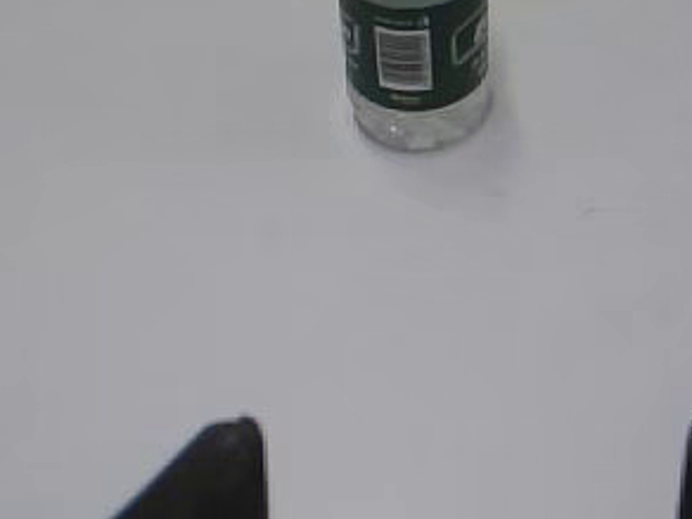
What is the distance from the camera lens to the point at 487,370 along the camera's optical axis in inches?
16.05

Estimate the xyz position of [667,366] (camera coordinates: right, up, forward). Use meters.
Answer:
(0.112, -0.037, 0.401)

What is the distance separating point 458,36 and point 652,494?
0.591 ft

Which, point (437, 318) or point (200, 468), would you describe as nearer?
point (200, 468)

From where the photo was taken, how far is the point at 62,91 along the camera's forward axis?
1.706 ft

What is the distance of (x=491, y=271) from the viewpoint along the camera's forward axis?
0.436m

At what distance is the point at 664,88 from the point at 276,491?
0.239 m

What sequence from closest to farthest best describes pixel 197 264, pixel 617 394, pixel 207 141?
1. pixel 617 394
2. pixel 197 264
3. pixel 207 141

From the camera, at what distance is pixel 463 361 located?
0.411 m

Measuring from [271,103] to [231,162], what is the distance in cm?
3.8

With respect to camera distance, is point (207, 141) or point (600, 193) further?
point (207, 141)

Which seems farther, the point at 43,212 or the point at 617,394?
the point at 43,212

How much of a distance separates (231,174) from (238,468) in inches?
14.86

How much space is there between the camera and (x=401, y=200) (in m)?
0.462

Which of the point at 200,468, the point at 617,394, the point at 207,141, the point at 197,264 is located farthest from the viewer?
the point at 207,141

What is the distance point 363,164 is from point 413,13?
78mm

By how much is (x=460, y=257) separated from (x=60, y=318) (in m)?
0.149

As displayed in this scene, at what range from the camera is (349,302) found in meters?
0.432

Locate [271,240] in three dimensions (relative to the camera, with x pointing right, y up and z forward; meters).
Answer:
(-0.029, 0.007, 0.455)

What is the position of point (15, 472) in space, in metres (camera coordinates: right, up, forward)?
(-0.108, -0.070, 0.401)

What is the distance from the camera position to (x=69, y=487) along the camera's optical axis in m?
0.396

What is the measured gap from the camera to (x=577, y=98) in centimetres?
48.9

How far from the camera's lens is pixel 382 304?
0.430 metres
